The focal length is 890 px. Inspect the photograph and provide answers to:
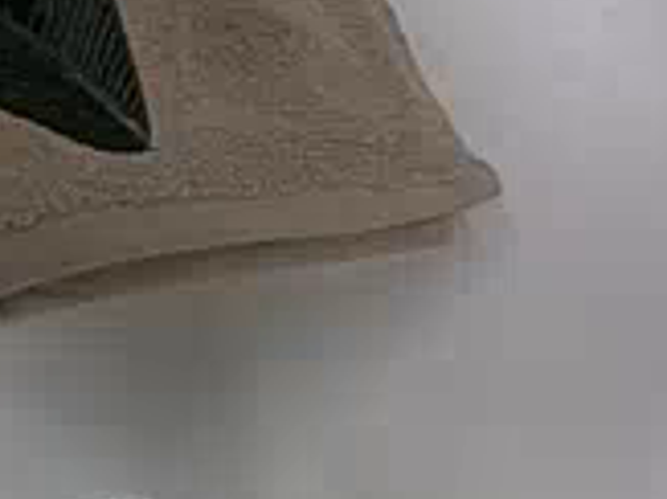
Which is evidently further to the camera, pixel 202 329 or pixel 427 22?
pixel 427 22

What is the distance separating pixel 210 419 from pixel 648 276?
0.501 feet

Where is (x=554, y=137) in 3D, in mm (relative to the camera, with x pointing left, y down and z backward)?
(-80, -41, -317)

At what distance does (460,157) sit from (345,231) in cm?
4.6

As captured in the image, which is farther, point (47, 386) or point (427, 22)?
point (427, 22)

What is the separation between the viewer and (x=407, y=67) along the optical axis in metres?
0.302

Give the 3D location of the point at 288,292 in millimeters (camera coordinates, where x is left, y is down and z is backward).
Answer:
(13, 14, -279)

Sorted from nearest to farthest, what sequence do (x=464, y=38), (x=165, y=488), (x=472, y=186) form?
(x=165, y=488) < (x=472, y=186) < (x=464, y=38)

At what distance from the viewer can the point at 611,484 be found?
0.260m

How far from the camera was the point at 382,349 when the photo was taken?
0.900 feet

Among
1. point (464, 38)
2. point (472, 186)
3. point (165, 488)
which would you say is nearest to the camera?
point (165, 488)

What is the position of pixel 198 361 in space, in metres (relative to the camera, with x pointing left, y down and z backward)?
(0.038, 0.033, -0.267)

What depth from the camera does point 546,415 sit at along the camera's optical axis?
0.269 metres

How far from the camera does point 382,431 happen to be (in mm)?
263

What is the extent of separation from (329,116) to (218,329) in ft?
0.241

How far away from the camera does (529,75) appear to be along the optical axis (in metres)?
0.328

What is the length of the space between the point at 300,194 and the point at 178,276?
4.3 centimetres

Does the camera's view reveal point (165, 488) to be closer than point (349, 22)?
Yes

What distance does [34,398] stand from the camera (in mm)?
257

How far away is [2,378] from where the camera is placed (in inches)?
10.18

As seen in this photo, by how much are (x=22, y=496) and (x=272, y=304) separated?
0.281 feet

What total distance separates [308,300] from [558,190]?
98 millimetres

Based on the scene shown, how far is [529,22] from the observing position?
0.339m
